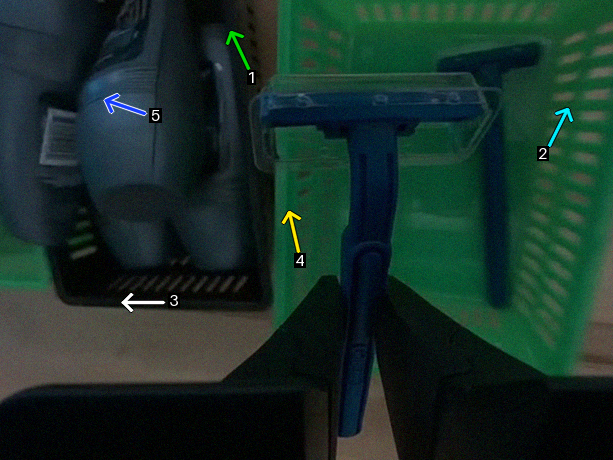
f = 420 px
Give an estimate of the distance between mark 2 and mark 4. Around 0.11 metres
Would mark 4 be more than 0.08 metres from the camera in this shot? Yes
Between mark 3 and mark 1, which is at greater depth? Mark 3
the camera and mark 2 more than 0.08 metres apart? Yes
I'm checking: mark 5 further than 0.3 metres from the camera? No
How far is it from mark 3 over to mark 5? Around 0.10 metres
